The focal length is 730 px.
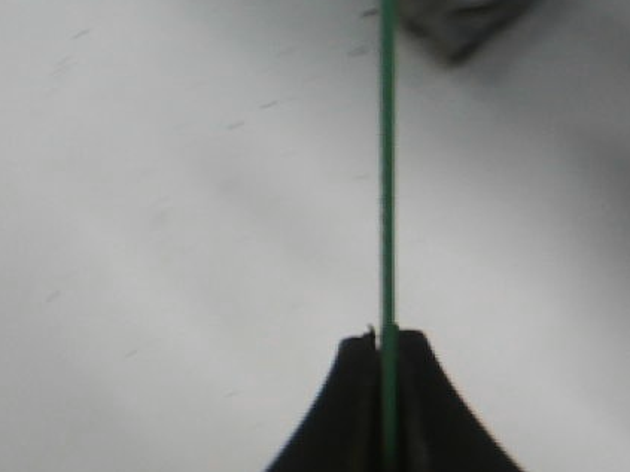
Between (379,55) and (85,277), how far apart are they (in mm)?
132

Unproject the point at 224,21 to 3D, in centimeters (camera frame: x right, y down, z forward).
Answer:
(-3.4, -8.0, 27.3)

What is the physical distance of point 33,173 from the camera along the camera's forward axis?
29.1 centimetres

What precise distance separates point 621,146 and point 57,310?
20.4 cm

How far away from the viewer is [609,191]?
219 millimetres

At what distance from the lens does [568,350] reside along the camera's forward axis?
0.716 ft

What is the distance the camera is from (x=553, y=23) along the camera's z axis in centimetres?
23.2

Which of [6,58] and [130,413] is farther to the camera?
[6,58]

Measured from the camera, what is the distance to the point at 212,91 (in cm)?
27.0

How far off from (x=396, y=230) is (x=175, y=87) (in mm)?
102

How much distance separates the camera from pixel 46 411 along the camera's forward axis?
0.889 ft

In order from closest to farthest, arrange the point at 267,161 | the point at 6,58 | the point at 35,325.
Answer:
the point at 267,161, the point at 35,325, the point at 6,58

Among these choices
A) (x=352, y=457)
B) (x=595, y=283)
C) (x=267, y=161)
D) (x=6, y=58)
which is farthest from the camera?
(x=6, y=58)

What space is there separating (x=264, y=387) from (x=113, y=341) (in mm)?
59

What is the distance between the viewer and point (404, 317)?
0.780 feet

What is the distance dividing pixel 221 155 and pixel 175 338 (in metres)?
0.066

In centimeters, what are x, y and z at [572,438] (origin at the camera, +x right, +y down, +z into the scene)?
(7.6, 6.0, 21.6)

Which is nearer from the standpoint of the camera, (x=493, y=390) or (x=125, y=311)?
(x=493, y=390)

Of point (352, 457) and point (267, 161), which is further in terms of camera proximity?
point (267, 161)

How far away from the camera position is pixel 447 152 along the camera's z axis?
0.784 ft

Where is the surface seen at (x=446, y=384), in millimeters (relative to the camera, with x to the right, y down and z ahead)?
(17, 19, 95)

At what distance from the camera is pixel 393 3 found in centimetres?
24.3

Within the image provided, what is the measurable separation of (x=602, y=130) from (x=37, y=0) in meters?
0.226
